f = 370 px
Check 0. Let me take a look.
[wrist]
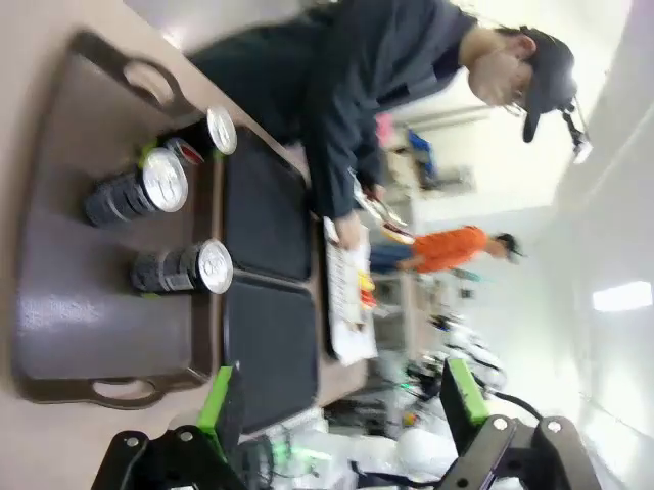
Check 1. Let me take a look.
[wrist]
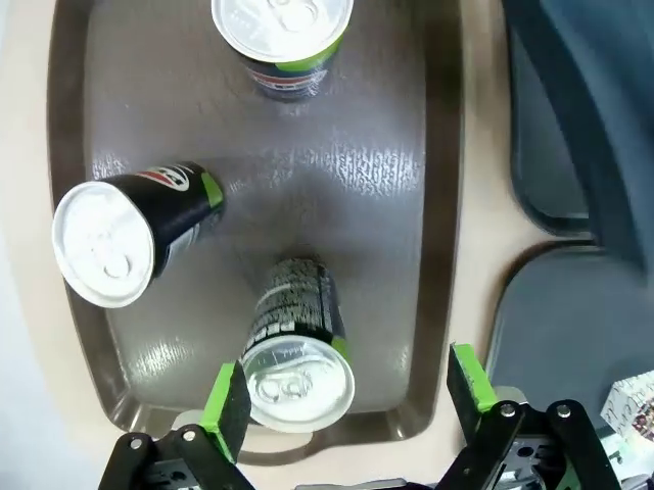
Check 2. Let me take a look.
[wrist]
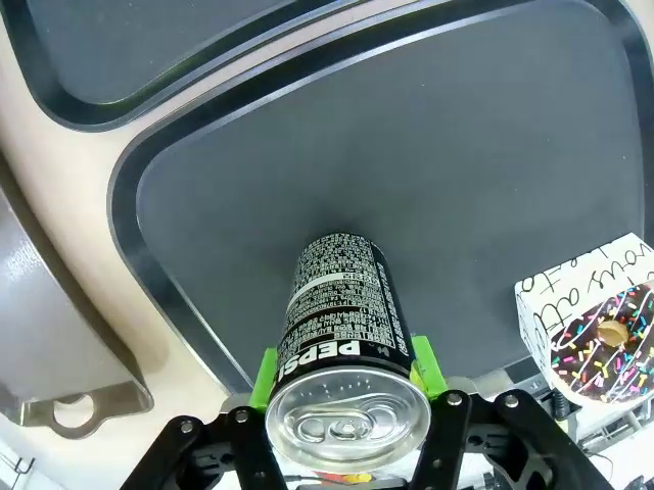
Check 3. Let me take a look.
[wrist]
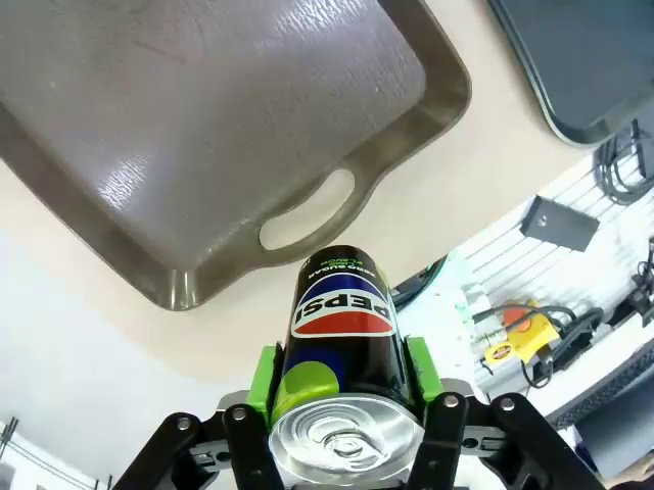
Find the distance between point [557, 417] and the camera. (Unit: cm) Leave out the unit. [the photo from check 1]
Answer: 8.2
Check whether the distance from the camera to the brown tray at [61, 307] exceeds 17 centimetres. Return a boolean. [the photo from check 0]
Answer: true
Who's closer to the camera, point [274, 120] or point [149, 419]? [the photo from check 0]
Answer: point [149, 419]
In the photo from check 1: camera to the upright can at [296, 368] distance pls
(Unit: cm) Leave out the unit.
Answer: 14.6
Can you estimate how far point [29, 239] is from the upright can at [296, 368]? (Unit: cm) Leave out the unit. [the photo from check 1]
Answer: 27.1
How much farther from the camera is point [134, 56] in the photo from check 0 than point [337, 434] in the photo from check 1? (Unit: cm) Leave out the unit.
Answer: 8.3
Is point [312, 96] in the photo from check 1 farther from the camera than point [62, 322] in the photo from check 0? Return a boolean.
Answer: false
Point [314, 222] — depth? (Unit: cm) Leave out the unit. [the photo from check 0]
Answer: 92.2
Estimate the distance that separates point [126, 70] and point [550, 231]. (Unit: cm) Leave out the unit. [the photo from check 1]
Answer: 34.6
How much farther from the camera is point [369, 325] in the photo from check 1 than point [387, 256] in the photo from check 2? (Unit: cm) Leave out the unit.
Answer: 6.9
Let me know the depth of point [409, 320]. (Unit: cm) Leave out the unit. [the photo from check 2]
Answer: 23.1
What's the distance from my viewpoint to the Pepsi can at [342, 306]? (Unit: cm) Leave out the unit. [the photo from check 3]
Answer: 13.6
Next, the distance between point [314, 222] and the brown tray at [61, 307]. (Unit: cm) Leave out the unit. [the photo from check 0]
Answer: 67.8
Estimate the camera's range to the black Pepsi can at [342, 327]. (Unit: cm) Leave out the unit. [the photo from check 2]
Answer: 11.9
